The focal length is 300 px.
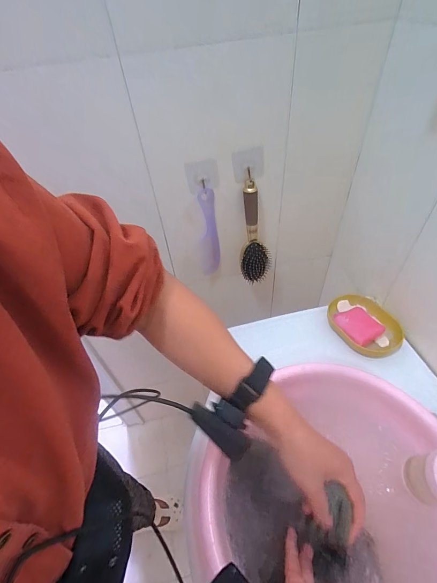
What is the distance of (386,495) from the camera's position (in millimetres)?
407

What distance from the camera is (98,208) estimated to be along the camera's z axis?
27.5 centimetres

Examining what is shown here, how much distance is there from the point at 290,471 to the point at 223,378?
0.381 feet

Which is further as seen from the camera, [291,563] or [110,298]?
[291,563]

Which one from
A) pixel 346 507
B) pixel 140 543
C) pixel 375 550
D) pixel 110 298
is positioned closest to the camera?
pixel 110 298

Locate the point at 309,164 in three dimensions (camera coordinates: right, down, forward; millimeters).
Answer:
(203, -285, 666)

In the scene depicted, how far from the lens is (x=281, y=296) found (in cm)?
82.4

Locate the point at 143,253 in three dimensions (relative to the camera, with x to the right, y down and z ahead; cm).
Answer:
(-6.8, -3.5, 27.0)

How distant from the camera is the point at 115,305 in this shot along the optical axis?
26.4 centimetres

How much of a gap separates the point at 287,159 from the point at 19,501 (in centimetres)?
71.7

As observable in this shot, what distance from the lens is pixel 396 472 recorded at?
1.367 ft

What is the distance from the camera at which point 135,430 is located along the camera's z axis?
1.19 m

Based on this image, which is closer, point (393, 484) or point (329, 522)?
point (329, 522)

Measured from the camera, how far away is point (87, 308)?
0.808ft

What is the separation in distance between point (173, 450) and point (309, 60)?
123.8 centimetres

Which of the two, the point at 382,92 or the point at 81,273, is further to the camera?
the point at 382,92

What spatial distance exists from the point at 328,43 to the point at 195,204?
343 mm

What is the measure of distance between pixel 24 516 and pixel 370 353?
0.51 meters

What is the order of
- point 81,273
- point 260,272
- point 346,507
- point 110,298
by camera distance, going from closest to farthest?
1. point 81,273
2. point 110,298
3. point 346,507
4. point 260,272

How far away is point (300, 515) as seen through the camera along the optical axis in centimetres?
38.5

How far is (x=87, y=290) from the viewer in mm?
239

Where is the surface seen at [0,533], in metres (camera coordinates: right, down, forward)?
(-0.139, 0.155, 0.190)

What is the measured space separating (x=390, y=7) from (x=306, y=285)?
0.54m
